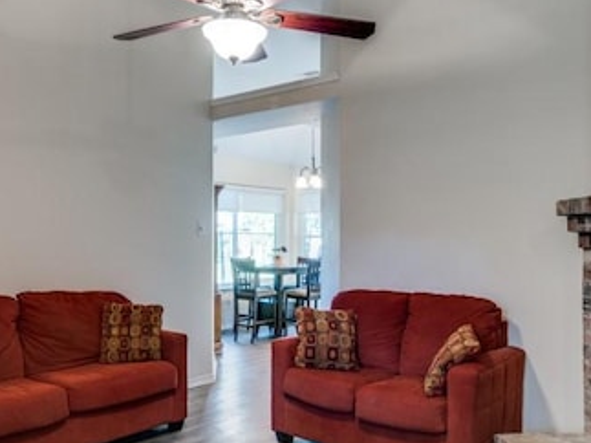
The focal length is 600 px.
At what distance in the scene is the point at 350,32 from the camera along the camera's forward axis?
3196mm

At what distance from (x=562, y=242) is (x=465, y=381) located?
1.24 metres

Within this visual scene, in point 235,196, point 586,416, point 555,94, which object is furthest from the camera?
point 235,196

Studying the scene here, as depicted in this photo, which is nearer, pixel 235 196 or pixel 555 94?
pixel 555 94

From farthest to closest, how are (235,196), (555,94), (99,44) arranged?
(235,196)
(99,44)
(555,94)

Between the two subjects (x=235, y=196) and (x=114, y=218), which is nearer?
(x=114, y=218)

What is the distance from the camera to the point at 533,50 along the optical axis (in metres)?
3.78

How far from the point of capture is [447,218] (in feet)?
13.4

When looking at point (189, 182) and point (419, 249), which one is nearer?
point (419, 249)

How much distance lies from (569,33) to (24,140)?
3.48m

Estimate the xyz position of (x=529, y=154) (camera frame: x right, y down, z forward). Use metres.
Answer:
(1.43, -0.40, 3.76)

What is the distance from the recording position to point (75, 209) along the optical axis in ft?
14.1

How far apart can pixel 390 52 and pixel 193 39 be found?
1782 millimetres

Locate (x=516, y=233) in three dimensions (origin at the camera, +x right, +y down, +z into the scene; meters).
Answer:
(1.38, 0.09, 3.78)

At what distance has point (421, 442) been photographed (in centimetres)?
299

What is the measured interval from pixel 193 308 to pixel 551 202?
9.79ft

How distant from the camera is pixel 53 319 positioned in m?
3.71

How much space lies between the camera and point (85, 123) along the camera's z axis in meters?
4.39

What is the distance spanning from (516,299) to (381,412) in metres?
1.26

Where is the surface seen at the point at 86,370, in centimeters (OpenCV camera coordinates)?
(-128, 92, 353)

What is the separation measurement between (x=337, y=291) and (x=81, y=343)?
1.93 meters

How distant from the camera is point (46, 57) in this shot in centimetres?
416

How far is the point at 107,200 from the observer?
451 centimetres
